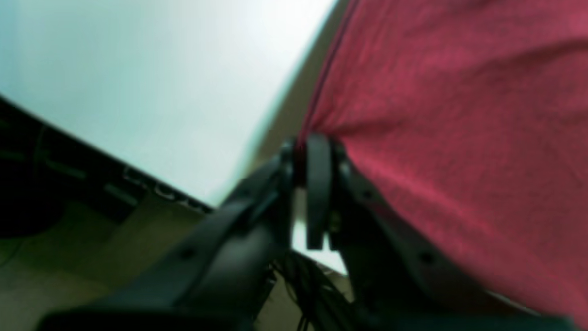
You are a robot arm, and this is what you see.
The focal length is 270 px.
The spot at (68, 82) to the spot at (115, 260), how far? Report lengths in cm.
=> The distance is about 87 cm.
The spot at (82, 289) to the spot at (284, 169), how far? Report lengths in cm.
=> The distance is about 98 cm.
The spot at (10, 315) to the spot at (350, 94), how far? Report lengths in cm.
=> The distance is about 110 cm.
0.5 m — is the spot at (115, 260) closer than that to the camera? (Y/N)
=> N.
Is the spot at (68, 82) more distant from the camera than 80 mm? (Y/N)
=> Y.
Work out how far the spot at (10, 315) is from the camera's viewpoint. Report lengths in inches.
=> The depth is 30 in.
